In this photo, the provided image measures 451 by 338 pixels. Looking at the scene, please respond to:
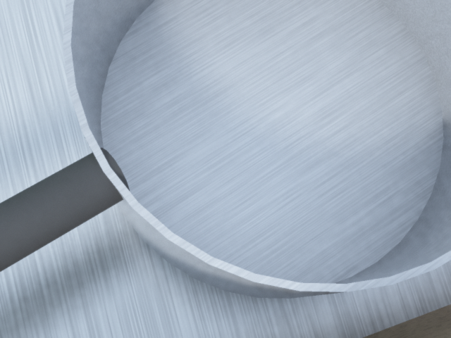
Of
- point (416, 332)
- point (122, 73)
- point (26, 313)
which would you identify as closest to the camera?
point (416, 332)

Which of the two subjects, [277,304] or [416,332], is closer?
[416,332]

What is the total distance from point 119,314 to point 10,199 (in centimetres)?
12.7

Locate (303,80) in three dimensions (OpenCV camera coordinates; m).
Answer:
(0.043, -0.049, 0.403)

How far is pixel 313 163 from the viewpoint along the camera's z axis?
0.393 metres

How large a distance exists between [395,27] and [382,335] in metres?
0.173

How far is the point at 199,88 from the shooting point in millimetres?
397

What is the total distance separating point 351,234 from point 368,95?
7.9 cm

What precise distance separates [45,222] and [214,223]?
135 mm

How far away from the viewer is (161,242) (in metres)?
0.300

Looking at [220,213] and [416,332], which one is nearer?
[416,332]

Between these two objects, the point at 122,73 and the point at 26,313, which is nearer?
the point at 26,313

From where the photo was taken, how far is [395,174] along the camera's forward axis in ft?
1.300

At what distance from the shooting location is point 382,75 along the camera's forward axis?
408 millimetres

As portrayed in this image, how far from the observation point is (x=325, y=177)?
39.2 cm

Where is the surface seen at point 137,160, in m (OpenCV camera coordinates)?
(-0.046, -0.005, 0.385)

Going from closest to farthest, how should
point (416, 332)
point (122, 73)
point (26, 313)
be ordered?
point (416, 332), point (26, 313), point (122, 73)

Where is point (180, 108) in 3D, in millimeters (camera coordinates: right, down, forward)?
(-24, -33, 393)

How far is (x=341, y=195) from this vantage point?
39.1 centimetres

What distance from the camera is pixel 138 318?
371 millimetres

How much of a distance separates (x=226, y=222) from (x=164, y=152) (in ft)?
0.162

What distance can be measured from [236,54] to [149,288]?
0.444 feet

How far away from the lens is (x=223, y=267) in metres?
0.266
